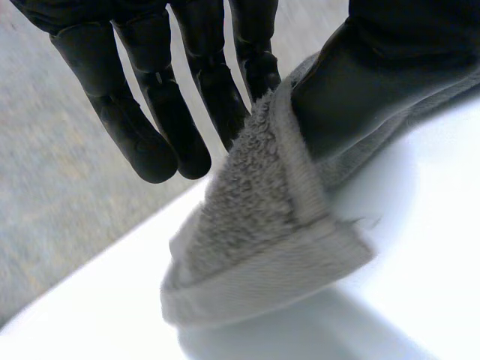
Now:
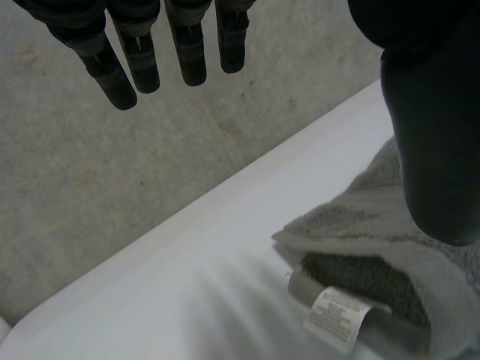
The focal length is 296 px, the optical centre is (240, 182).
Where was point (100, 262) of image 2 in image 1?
[97, 253]
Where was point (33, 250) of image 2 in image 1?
[16, 242]
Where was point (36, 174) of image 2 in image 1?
[13, 151]
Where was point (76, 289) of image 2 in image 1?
[69, 285]
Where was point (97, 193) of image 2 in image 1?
[88, 173]
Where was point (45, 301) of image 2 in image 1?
[34, 300]
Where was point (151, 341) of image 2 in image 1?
out of view
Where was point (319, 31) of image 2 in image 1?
out of view
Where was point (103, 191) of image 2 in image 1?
[95, 170]
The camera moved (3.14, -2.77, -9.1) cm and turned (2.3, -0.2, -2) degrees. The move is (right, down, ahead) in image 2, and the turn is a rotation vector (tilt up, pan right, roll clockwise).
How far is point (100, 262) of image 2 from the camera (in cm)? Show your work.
In image 1: (97, 253)
Lens distortion: small
Without the rotation = (97, 253) rotated by (-2.3, 0.2, 2) degrees = (94, 260)
Disparity in x = 94 - 100 = -6 px, too small to triangulate
Depth by eye ~ 62.5 cm
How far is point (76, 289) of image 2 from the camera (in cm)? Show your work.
In image 1: (69, 285)
Lens distortion: small
Without the rotation = (69, 285) rotated by (-2.3, 0.2, 2) degrees = (64, 292)
Disparity in x = 64 - 76 = -12 px
Pixels from centre = 64 - 240 = -176 px
Depth = (focal length * move right - pixels from centre * move ahead) / disparity = (296 * 3.14 - (-176) * (-9.1)) / (-12) = (929.44 - 1601.6) / (-12) = -672.16 / (-12) = 56.0 cm
